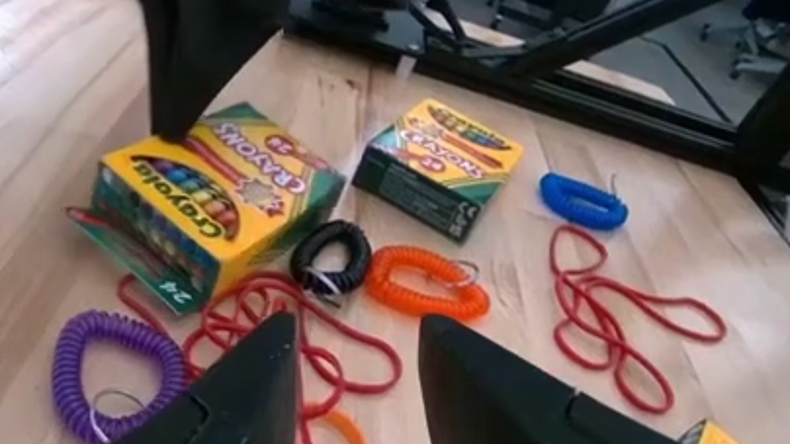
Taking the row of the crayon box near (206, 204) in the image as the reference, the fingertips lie below it.
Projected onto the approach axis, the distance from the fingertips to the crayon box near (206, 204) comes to 16 centimeters.
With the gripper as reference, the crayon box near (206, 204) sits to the left.
